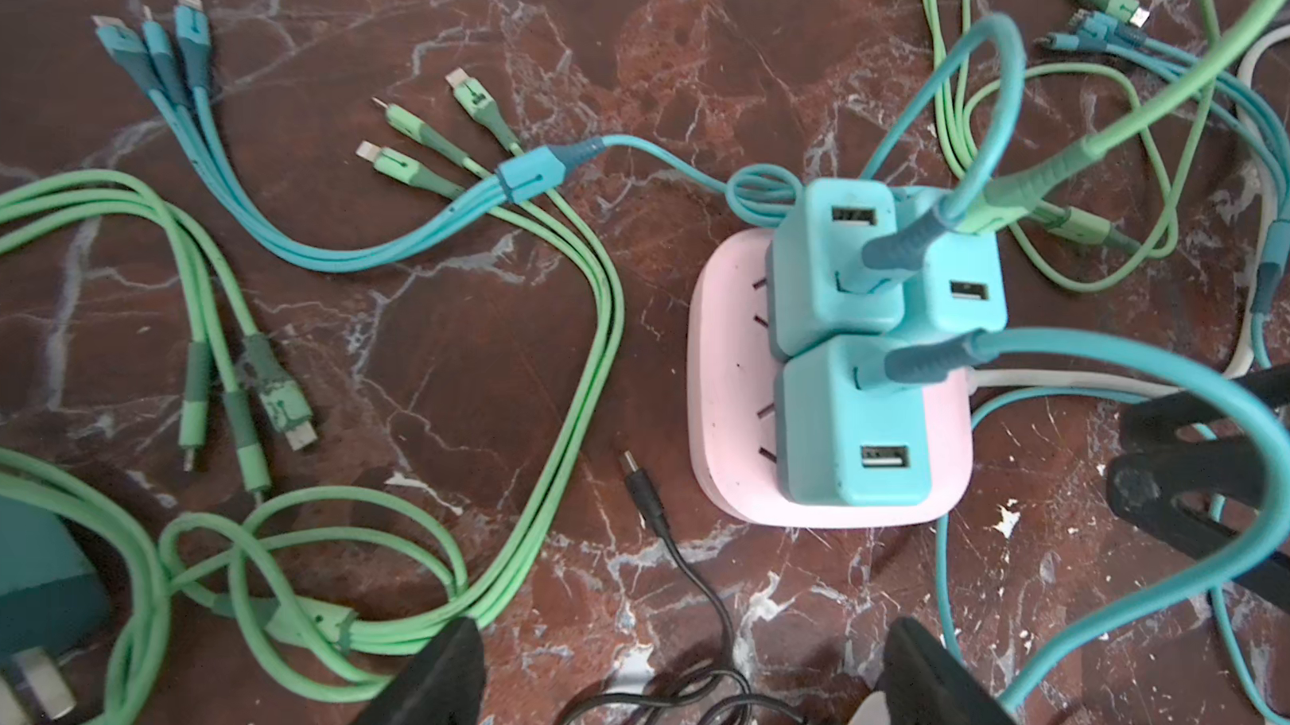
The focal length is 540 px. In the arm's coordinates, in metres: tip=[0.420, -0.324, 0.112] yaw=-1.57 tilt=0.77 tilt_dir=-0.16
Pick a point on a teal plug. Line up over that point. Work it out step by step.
Teal plug: at (844, 212)
Going straight down, the gripper lands at: (636, 585)
Offset right in the picture ~ 0.049 m
Offset up in the picture ~ 0.095 m
Picture right, in the arm's axes = (cos(yaw), sin(yaw)) = (cos(-1.57), sin(-1.57)) = (0.001, -1.000)
Picture up, in the arm's axes = (-sin(yaw), cos(yaw)) = (1.000, 0.001)
Move = offset right * picture right + offset up * picture up = 0.049 * (0.001, -1.000) + 0.095 * (1.000, 0.001) = (0.095, -0.049) m
New position = tip + move = (0.420, -0.324) + (0.095, -0.049) = (0.515, -0.373) m
Distance to move = sqrt(0.095**2 + (-0.049)**2) = 0.107 m
Lined up before moving (within 0.02 m)? 0.107 >= 0.02, so no
